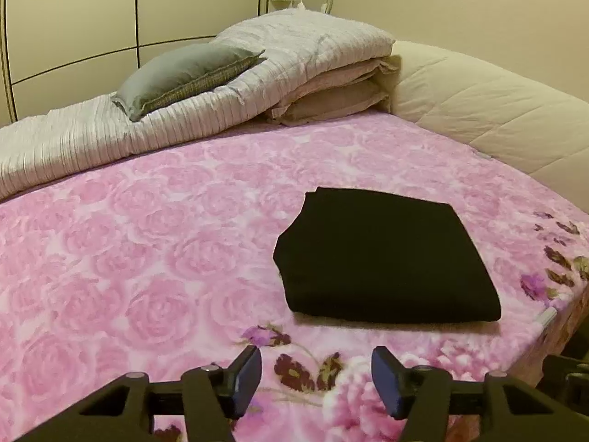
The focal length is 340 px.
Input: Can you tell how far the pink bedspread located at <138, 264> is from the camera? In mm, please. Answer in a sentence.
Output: Relative to the camera, the pink bedspread located at <138, 264> sits at a depth of 446 millimeters.
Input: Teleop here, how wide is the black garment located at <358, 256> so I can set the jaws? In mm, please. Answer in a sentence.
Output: The breadth of the black garment located at <358, 256> is about 263 millimeters.
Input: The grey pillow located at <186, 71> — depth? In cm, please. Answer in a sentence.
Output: The range from the camera to the grey pillow located at <186, 71> is 76.6 centimeters.
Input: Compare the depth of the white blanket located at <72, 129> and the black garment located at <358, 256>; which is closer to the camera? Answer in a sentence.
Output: Comparing how far the white blanket located at <72, 129> and the black garment located at <358, 256> are from the camera, the nearer is the black garment.
